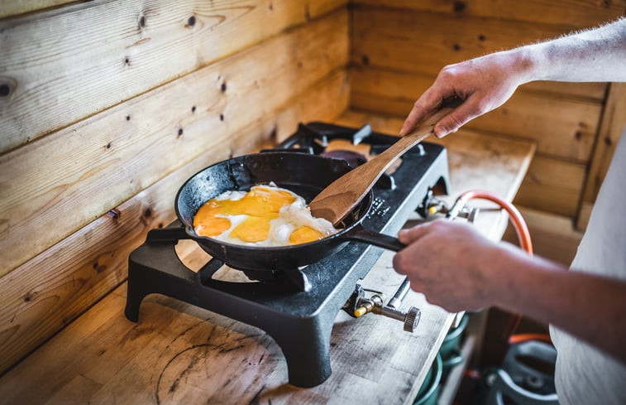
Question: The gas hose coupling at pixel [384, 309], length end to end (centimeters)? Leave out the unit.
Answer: 9.0

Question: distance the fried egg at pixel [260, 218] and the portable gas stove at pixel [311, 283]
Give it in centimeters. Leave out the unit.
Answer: 12.3

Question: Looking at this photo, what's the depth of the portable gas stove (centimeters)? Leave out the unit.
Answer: 100.6

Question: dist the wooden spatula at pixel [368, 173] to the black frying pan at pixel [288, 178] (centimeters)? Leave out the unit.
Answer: 16.4

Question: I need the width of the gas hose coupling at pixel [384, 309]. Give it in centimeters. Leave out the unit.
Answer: 2.5

